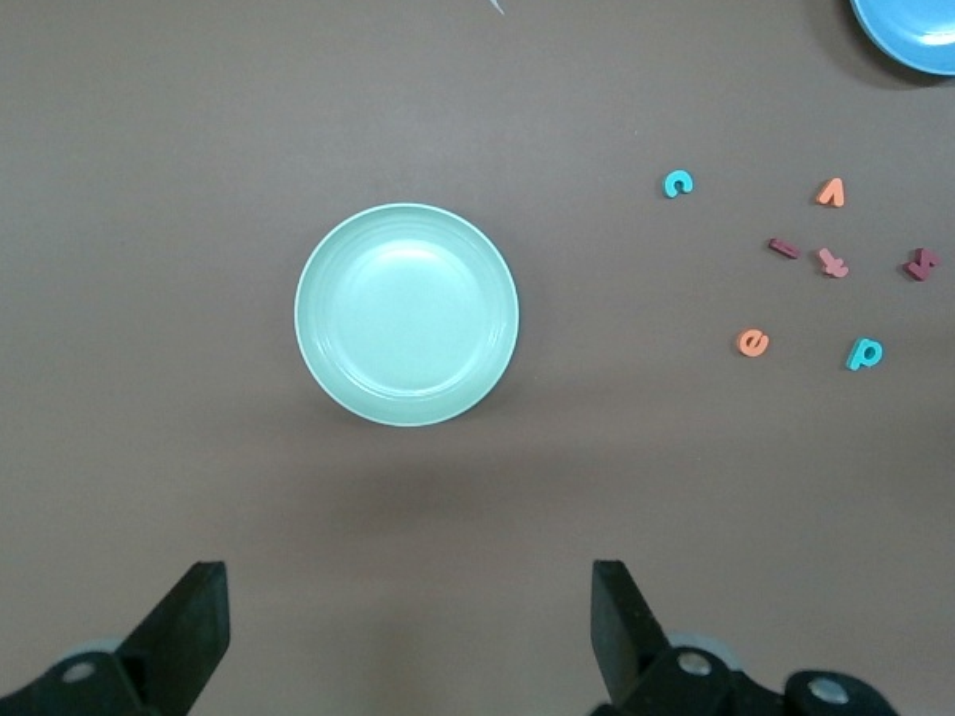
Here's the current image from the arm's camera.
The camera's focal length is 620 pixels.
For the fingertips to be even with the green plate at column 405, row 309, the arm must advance 16 in.
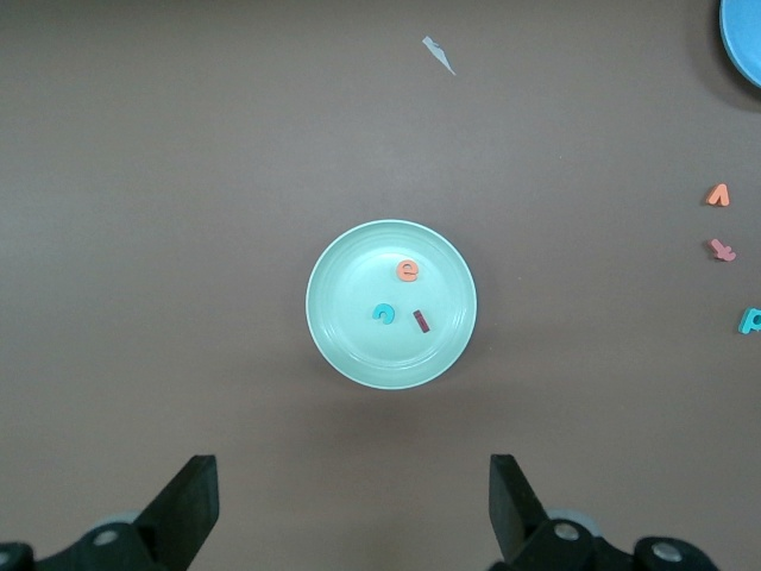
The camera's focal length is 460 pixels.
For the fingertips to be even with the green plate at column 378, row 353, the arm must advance 15 in.
